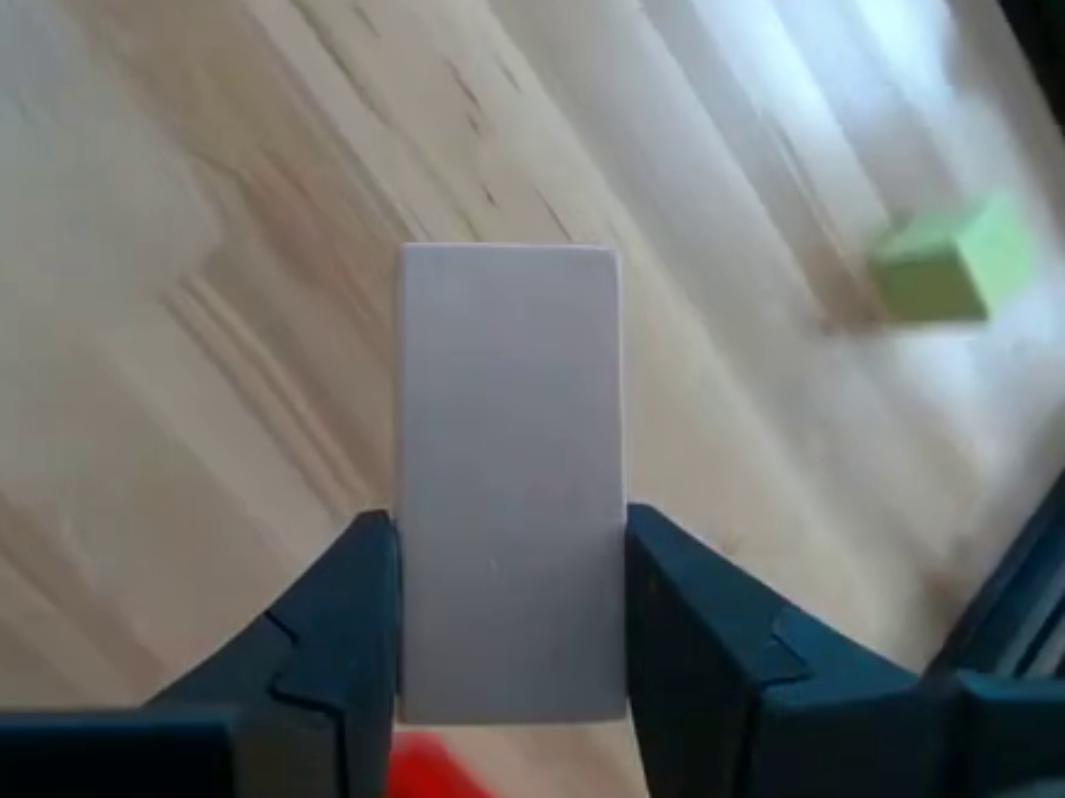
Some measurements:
gripper opening for the plain wooden block at (510, 309) - 0.028 metres.
more distant: the plain wooden block at (510, 309) or the green cube - The green cube.
longest extent of the plain wooden block at (510, 309) - 0.061 metres.
